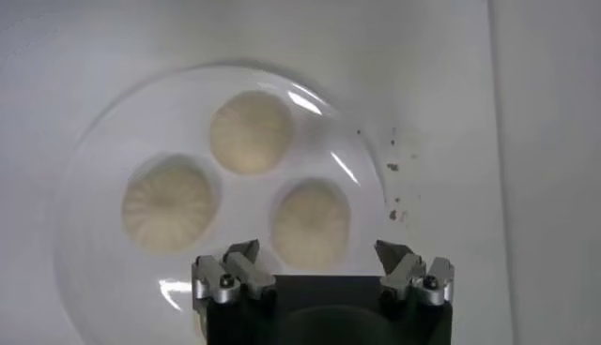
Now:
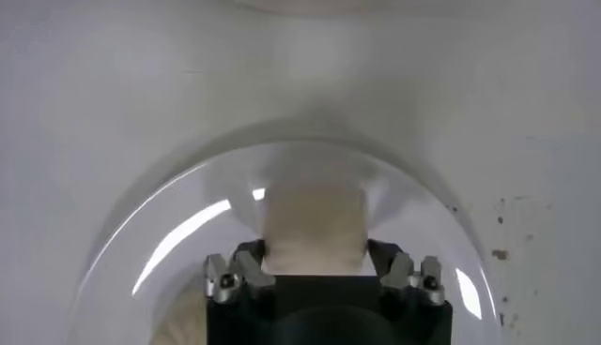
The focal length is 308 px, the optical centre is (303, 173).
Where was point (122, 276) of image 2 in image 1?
[105, 156]
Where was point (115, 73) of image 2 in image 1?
[111, 20]
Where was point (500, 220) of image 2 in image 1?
[393, 142]
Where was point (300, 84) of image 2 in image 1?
[247, 38]
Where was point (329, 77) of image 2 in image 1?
[268, 34]
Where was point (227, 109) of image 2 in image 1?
[193, 50]
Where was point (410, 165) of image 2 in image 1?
[326, 98]
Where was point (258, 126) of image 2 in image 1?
[215, 63]
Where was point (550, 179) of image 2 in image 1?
[428, 116]
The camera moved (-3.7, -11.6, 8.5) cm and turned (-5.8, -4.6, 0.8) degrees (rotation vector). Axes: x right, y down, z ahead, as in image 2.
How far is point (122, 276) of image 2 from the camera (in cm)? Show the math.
In image 1: (105, 156)
Lens distortion: small
Without the rotation = (105, 156) rotated by (5.8, 4.6, -0.8) degrees = (136, 128)
Disparity in y = 128 − 276 = -148 px
Pixels from centre = 128 − 173 = -45 px
Depth = (focal length × move down − pixels from centre × move ahead) ÷ disparity = (308 × (-11.6) − (-45) × 8.5) ÷ (-148) = (-3572.8 − (-382.5)) ÷ (-148) = -3190.3 ÷ (-148) = 21.6 cm
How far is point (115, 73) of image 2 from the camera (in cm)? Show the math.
In image 1: (111, 20)
Lens distortion: small
Without the rotation = (111, 20) rotated by (5.8, 4.6, -0.8) degrees = (132, -10)
Disparity in y = -10 − 73 = -83 px
Pixels from centre = -10 − 173 = -183 px
Depth = (focal length × move down − pixels from centre × move ahead) ÷ disparity = (308 × (-11.6) − (-183) × 8.5) ÷ (-83) = (-3572.8 − (-1555.5)) ÷ (-83) = -2017.3 ÷ (-83) = 24.3 cm
